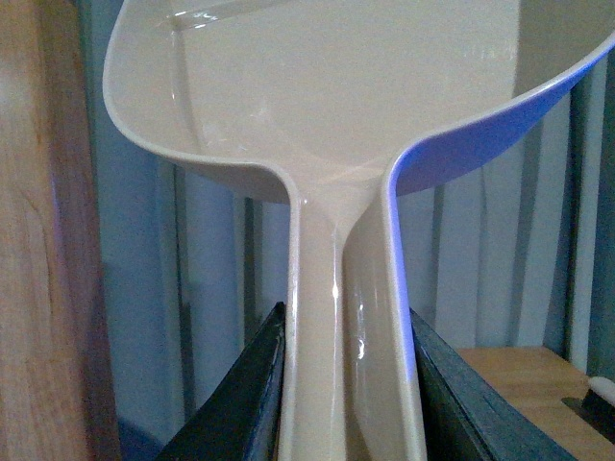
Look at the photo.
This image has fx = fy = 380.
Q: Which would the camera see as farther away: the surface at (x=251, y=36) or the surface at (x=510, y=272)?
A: the surface at (x=510, y=272)
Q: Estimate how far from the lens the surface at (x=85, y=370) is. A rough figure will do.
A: 12 in
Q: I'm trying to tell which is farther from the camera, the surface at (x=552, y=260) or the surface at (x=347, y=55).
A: the surface at (x=552, y=260)
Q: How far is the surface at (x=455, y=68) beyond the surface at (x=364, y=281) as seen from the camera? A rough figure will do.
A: 3 in
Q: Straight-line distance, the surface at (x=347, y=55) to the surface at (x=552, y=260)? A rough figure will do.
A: 29 in
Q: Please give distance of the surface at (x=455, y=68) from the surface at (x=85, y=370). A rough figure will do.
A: 13 in
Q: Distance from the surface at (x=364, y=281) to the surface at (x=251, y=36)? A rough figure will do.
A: 7 in
